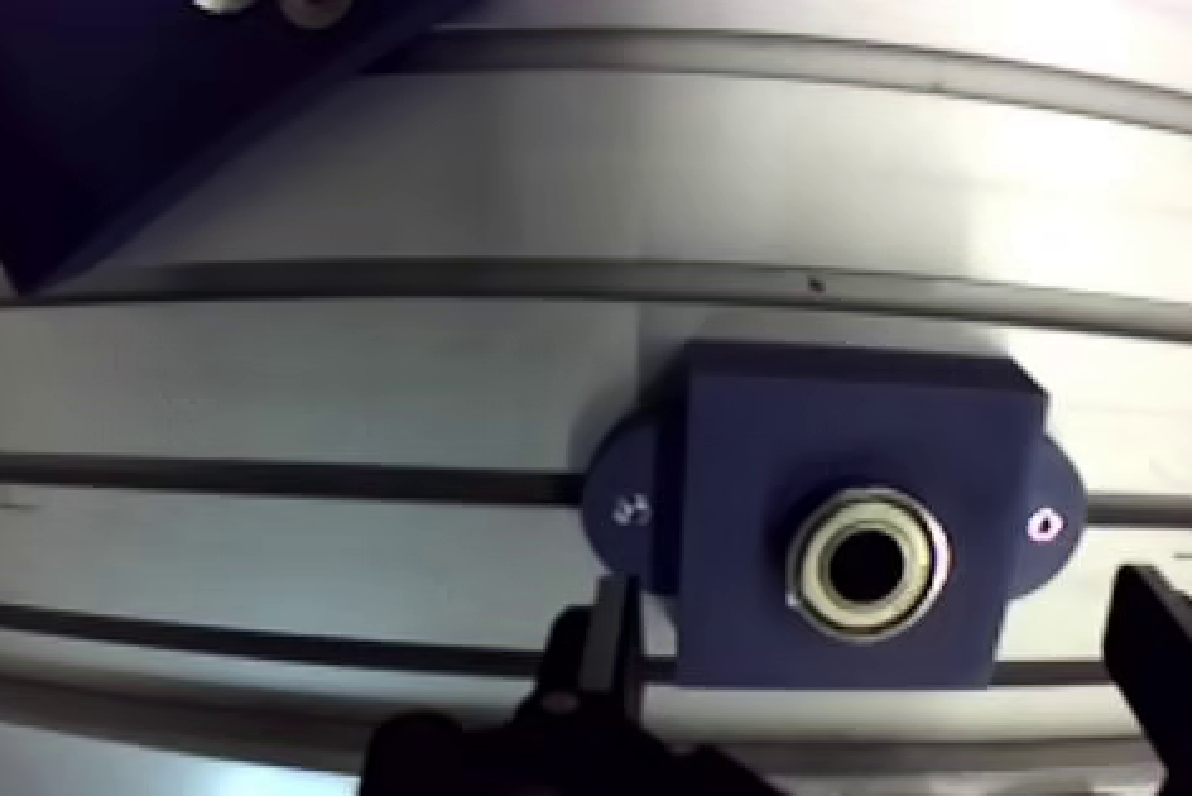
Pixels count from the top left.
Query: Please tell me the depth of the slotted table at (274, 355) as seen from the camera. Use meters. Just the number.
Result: 0.21
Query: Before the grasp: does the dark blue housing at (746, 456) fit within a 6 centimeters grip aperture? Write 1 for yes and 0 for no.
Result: 0
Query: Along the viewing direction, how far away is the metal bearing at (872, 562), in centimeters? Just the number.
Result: 20
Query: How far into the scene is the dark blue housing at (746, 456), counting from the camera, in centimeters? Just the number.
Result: 20
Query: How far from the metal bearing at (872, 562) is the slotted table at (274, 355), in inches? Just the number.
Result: 6
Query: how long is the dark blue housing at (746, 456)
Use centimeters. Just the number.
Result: 12
